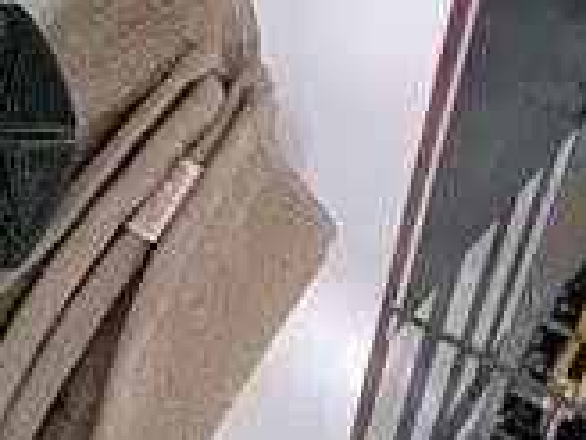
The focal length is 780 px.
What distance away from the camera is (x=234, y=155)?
0.951 ft

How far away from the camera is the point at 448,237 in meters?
4.275

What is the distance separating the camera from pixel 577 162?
21.970 ft

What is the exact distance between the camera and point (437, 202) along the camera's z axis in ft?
12.574

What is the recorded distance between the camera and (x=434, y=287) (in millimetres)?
4446

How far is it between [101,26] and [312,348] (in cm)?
34.7

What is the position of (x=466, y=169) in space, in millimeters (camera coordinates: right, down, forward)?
(907, -265, 4004)

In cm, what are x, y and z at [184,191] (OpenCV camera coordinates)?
(-3.9, -1.1, 28.2)

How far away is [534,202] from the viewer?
5.874m

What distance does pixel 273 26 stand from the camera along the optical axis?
1.104ft

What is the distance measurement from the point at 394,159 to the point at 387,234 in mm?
76

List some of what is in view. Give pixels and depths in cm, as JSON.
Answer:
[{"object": "towel", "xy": [244, 262], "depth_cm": 33.4}]

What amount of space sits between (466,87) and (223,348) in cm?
329.0

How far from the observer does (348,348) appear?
2.024 ft

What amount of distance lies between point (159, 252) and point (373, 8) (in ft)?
0.639
